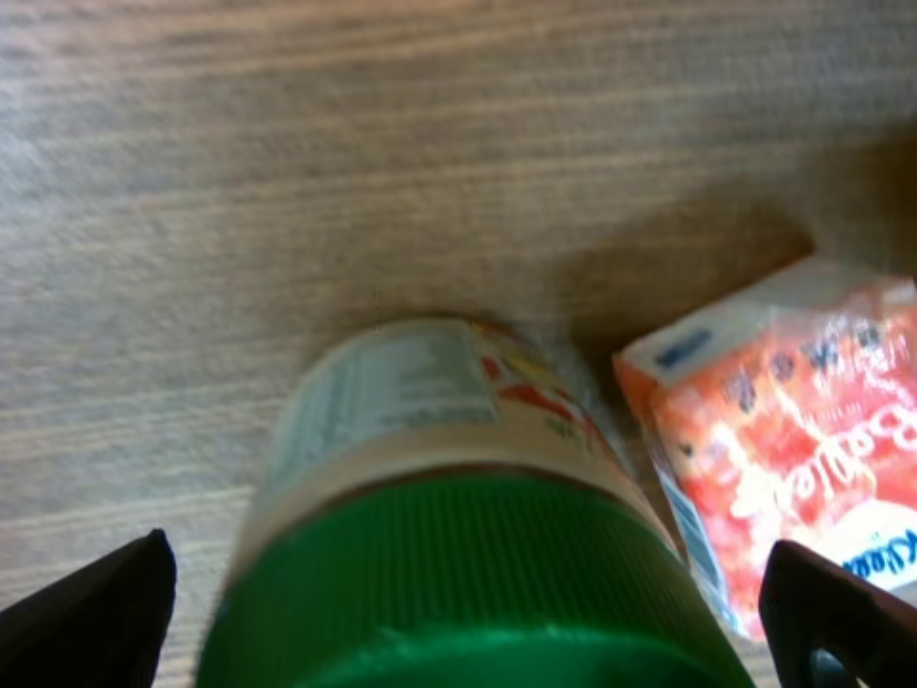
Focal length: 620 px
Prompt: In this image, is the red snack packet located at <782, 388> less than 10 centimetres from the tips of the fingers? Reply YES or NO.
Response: YES

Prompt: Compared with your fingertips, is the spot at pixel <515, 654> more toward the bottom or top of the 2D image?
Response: Bottom.

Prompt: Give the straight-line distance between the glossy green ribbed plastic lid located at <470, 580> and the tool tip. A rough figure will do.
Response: Roughly 4 centimetres.

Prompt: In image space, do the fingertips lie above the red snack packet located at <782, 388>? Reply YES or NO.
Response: NO.

